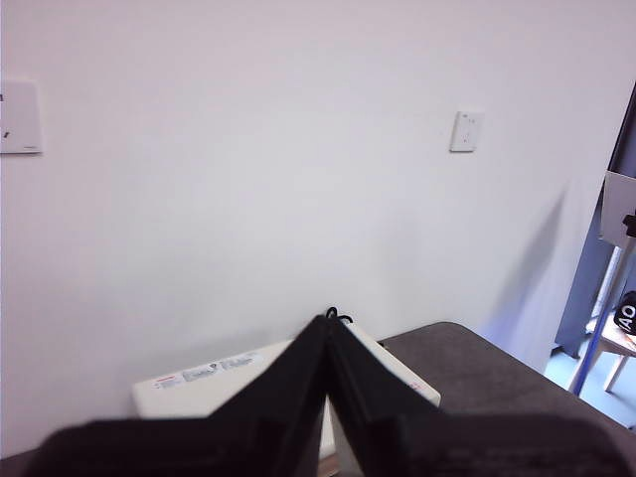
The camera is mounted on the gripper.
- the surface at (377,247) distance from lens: 1016 millimeters
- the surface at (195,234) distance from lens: 759 millimeters
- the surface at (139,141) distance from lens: 661 millimeters
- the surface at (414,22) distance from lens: 861 millimeters
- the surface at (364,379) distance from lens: 91 millimeters
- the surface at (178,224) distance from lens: 736 millimeters
